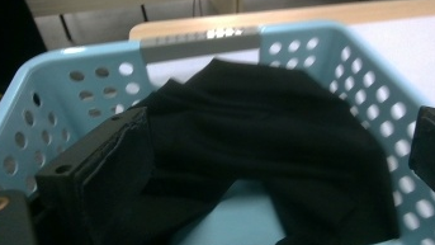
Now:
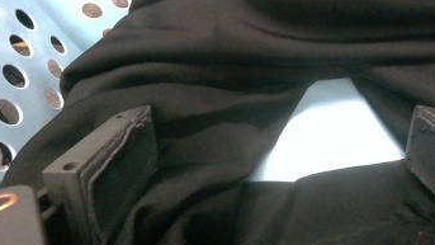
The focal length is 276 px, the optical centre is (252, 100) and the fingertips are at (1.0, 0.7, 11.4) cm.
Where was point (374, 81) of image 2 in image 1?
[275, 187]
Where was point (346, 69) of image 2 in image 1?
[258, 174]
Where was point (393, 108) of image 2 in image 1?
[285, 207]
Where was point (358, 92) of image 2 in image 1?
[266, 190]
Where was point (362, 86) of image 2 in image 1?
[269, 187]
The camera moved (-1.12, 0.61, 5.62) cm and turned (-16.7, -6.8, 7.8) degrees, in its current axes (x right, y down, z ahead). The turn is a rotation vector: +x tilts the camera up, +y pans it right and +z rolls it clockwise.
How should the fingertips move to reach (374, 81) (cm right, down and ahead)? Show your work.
In image 1: (275, 187)
Lens distortion: small
With the camera's turn undone = (275, 187) rotated by (16.7, 6.8, -7.8) degrees = (313, 99)
Parallax in x = 313 - 374 = -61 px
Pixels from centre = 313 - 252 = 61 px
Depth = (focal length · move right - pixels from centre · move ahead) / parallax = (276 · (-1.12) - 61 · 5.62) / (-61) = (-309.12 - 342.82) / (-61) = -651.94 / (-61) = 10.7 cm
Right of the camera = (x - centre x) · depth / focal length = (374 - 252) · 10.7 / 276 = 4.7 cm
Down from the camera = (y - centre y) · depth / focal length = (81 - 100) · 10.7 / 276 = -0.7 cm
Offset = (right, down, depth) - fingertips = (4.7, -0.7, 10.7) - (1.0, 0.7, 11.4) = (3.7, -1.4, -0.7) cm
Between the fingers? maybe
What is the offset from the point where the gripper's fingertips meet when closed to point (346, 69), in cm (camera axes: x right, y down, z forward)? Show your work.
In image 1: (258, 174)
Lens distortion: small
With the camera's turn undone = (258, 174) rotated by (16.7, 6.8, -7.8) degrees = (295, 89)
Parallax in x = 295 - 346 = -51 px
Pixels from centre = 295 - 252 = 43 px
Depth = (focal length · move right - pixels from centre · move ahead) / parallax = (276 · (-1.12) - 43 · 5.62) / (-51) = (-309.12 - 241.66) / (-51) = -550.78 / (-51) = 10.8 cm
Right of the camera = (x - centre x) · depth / focal length = (346 - 252) · 10.8 / 276 = 3.7 cm
Down from the camera = (y - centre y) · depth / focal length = (69 - 100) · 10.8 / 276 = -1.2 cm
Offset = (right, down, depth) - fingertips = (3.7, -1.2, 10.8) - (1.0, 0.7, 11.4) = (2.7, -1.9, -0.6) cm
Between the fingers? no
